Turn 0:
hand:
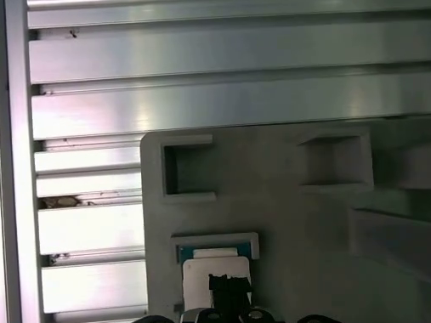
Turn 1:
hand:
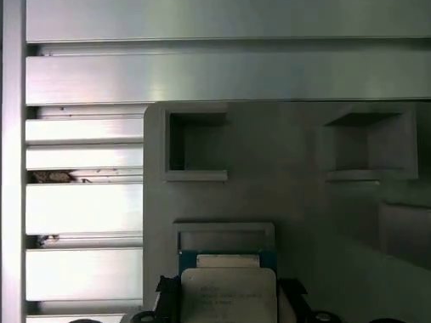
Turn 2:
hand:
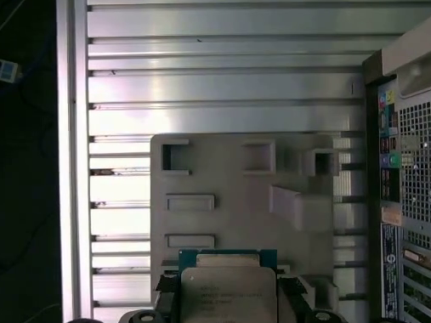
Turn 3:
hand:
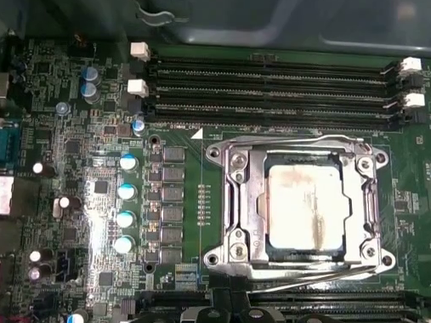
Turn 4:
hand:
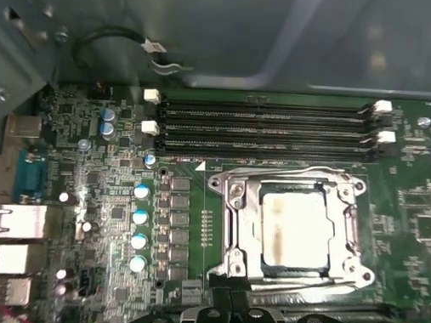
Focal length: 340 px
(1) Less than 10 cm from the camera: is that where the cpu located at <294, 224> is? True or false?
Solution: false
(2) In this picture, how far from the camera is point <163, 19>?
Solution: approx. 16.4 cm
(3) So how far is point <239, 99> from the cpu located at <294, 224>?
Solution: approx. 9.0 cm
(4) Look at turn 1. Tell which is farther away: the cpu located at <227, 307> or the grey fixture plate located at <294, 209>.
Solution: the grey fixture plate
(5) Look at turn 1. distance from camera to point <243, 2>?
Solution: approx. 21.1 cm
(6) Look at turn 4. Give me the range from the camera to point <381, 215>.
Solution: approx. 22.1 cm
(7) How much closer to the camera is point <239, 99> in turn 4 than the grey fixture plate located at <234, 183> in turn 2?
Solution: 17.1 cm
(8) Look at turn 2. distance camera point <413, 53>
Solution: approx. 30.3 cm
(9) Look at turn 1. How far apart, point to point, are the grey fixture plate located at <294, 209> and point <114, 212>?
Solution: approx. 10.8 cm
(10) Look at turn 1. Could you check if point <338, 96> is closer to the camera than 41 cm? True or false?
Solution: true
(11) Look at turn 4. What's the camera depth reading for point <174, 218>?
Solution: approx. 19.9 cm
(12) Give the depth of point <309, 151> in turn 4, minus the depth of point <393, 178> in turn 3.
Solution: 3.0 cm
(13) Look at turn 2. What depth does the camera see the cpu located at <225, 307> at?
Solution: approx. 14.3 cm
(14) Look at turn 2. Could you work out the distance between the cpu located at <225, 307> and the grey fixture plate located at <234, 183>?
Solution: approx. 25.9 cm
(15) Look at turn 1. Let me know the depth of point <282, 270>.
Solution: approx. 19.9 cm
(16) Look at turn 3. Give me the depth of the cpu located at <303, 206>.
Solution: approx. 17.7 cm
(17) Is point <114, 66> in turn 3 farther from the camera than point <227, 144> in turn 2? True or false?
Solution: false
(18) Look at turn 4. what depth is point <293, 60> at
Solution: approx. 19.7 cm
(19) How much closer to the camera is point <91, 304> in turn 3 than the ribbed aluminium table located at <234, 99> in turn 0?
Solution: 7.3 cm
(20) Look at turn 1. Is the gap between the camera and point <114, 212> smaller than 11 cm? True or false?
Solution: false
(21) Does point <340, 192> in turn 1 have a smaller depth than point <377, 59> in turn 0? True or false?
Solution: true
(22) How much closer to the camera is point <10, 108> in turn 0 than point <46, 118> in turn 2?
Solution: 95.9 cm
